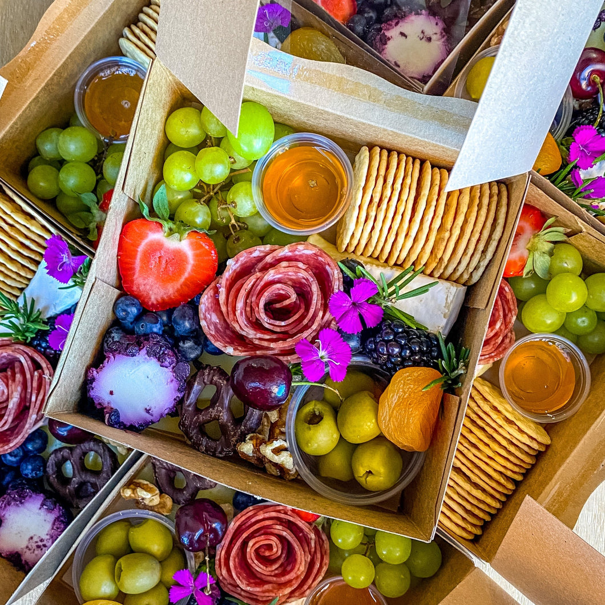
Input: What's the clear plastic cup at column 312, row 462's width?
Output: roughly 0.058 meters
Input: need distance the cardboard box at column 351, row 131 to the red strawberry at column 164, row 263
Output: roughly 0.099 meters
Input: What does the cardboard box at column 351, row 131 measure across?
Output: roughly 0.163 meters
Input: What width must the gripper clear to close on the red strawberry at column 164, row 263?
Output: roughly 0.043 meters
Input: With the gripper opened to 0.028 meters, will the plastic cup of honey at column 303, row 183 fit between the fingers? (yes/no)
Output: no
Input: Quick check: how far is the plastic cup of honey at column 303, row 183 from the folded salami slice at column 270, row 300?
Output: roughly 0.060 meters
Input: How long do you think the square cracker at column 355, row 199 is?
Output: roughly 0.046 meters
